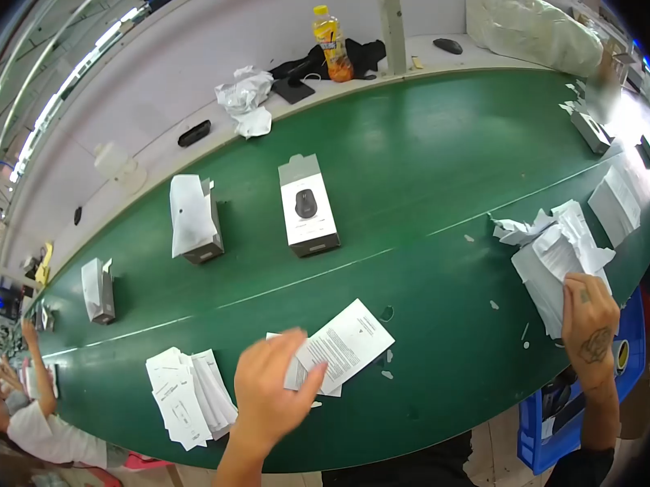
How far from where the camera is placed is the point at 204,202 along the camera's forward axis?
406 millimetres

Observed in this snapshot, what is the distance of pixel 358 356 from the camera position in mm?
305

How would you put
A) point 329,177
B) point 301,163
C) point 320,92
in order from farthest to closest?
point 320,92 > point 329,177 > point 301,163

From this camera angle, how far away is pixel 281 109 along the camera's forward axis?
0.54 m

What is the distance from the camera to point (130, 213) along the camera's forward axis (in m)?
0.55

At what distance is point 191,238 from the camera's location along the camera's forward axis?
37.8cm

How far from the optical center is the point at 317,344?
32.6 centimetres

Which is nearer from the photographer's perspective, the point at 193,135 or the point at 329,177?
the point at 329,177

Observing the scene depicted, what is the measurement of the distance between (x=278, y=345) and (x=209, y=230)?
240 mm

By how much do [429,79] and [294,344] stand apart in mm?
650

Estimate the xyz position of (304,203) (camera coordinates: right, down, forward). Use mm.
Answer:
(-31, -60, 374)

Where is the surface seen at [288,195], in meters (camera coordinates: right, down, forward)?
(-0.057, -0.077, 0.387)

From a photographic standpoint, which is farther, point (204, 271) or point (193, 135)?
point (193, 135)

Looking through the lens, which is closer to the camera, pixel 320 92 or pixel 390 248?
pixel 390 248

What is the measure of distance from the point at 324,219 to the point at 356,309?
0.440 ft

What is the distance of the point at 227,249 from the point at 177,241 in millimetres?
98

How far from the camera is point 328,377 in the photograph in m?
0.30

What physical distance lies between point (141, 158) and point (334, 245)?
0.78 metres

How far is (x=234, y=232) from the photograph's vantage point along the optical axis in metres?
0.45

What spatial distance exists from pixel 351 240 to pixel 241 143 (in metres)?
0.37

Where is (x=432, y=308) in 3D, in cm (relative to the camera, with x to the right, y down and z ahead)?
(14.6, 8.6, 30.8)

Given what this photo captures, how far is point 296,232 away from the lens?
1.164 feet

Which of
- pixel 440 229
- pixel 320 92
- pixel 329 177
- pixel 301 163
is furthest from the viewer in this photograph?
pixel 320 92
